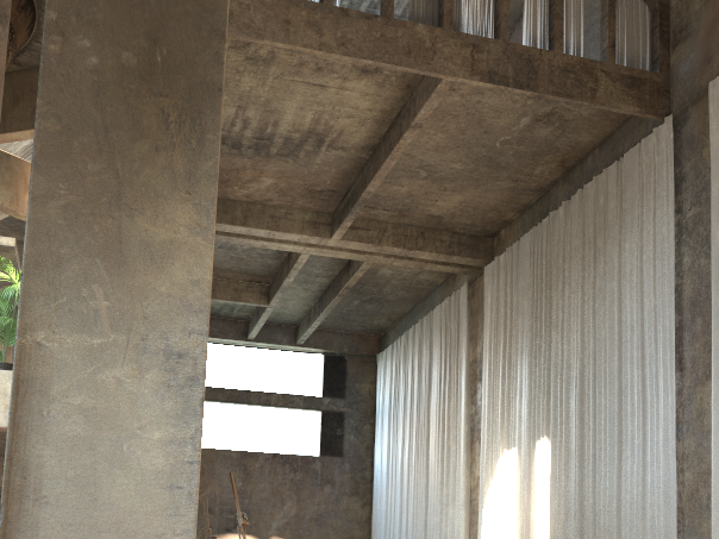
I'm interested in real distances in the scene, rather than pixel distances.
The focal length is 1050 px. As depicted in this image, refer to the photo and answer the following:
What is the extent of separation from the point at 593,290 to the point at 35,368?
42.0 ft

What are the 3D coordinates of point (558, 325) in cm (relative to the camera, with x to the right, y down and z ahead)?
(360, 99, 1885)

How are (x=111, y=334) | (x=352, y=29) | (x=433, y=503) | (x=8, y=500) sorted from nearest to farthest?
(x=8, y=500), (x=111, y=334), (x=352, y=29), (x=433, y=503)

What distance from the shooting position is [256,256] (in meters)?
25.2

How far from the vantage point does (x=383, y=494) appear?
93.9ft

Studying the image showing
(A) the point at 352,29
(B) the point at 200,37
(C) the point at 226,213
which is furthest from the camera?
(C) the point at 226,213

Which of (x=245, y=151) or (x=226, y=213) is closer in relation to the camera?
(x=245, y=151)

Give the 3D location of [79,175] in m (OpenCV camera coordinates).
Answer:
(-1.68, -0.54, 6.60)

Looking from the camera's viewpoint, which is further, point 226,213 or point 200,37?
point 226,213

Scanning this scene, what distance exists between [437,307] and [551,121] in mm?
8813

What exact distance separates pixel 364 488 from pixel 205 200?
24.7 meters

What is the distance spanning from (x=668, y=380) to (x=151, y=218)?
10214 millimetres

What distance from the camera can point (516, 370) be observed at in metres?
20.5

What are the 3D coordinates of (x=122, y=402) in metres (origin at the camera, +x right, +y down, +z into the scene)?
(-1.41, 0.79, 6.25)

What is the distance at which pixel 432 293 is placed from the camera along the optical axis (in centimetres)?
2710

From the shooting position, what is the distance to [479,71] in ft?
51.4

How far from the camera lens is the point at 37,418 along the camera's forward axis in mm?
6107

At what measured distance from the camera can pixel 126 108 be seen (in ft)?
22.3

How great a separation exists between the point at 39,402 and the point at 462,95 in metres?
12.2

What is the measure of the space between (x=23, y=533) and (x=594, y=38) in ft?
51.9

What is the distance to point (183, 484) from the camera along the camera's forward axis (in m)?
6.19

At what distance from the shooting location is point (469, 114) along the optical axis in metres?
17.9
